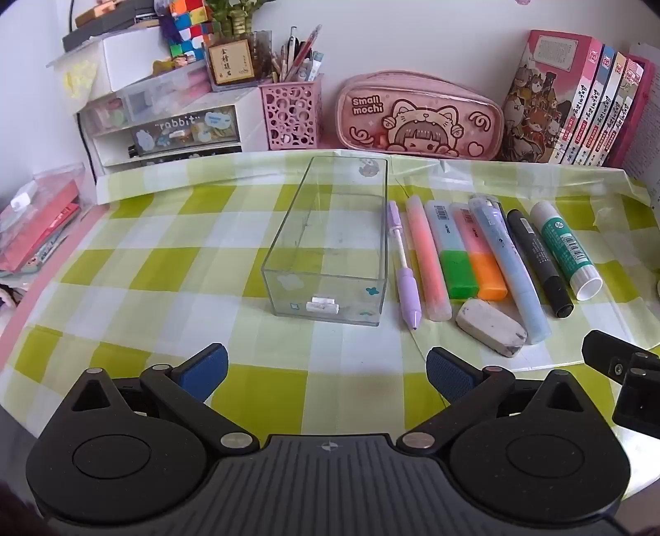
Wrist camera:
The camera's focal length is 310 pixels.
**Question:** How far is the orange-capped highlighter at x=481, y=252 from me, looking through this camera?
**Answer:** From the viewpoint of this photo, the orange-capped highlighter at x=481, y=252 is 23.1 centimeters away.

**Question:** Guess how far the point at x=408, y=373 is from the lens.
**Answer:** In camera coordinates, the point at x=408, y=373 has a depth of 17.8 centimeters.

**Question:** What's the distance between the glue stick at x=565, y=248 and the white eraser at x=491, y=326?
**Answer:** Measured in 3D, the distance from the glue stick at x=565, y=248 to the white eraser at x=491, y=326 is 12.6 centimeters.

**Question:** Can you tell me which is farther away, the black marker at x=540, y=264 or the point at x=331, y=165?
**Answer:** Seen from the camera, of the black marker at x=540, y=264 and the point at x=331, y=165 the further one is the point at x=331, y=165.

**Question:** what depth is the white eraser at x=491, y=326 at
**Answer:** The scene depth at the white eraser at x=491, y=326 is 18.6 centimeters.

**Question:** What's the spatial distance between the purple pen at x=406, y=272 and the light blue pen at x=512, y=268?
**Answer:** Taking depth into account, the purple pen at x=406, y=272 and the light blue pen at x=512, y=268 are 8.4 centimeters apart.

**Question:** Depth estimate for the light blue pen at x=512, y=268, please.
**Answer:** The camera is separated from the light blue pen at x=512, y=268 by 20.6 centimeters.

